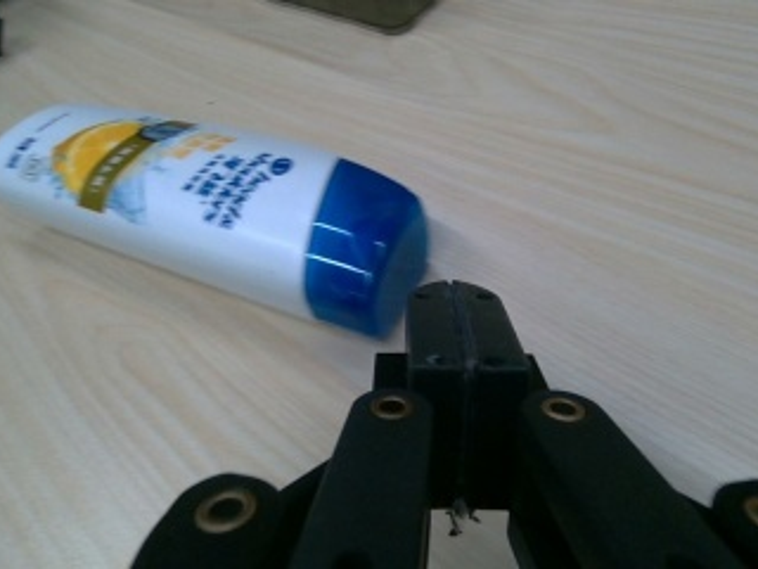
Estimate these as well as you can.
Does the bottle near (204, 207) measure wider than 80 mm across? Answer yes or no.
no
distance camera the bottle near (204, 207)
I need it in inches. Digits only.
6.1
